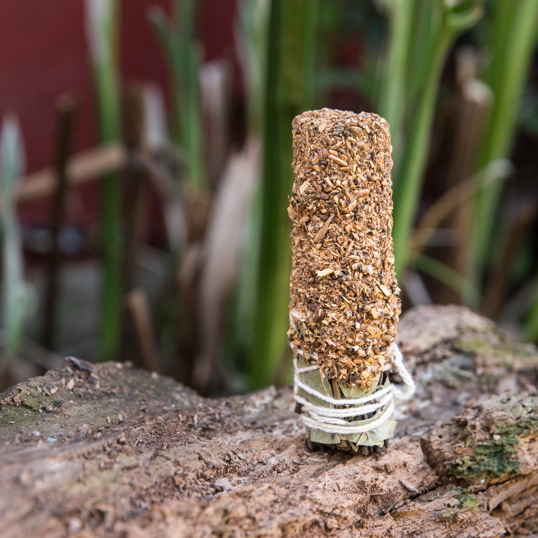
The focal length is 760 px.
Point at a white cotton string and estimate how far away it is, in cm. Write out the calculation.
Location: (336, 415)
Edges: (303, 413), (414, 389)
Size in pixels = sqrt((414 - 303)^2 + (413 - 389)^2) = 114 px
Physical size ≈ 3.5 cm
Distance from the camera = focal length * physical size / size in pixels = 760 * 3.5 / 114 = 23.3 cm
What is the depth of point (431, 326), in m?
0.314
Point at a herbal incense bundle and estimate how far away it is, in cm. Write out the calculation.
Location: (344, 278)
Edges: (339, 111), (347, 447)
Size in pixels = sqrt((347 - 339)^2 + (447 - 111)^2) = 336 px
Physical size ≈ 10.2 cm
Distance from the camera = focal length * physical size / size in pixels = 760 * 10.2 / 336 = 23.1 cm
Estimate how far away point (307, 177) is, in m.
0.229
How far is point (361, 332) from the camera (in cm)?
23.2
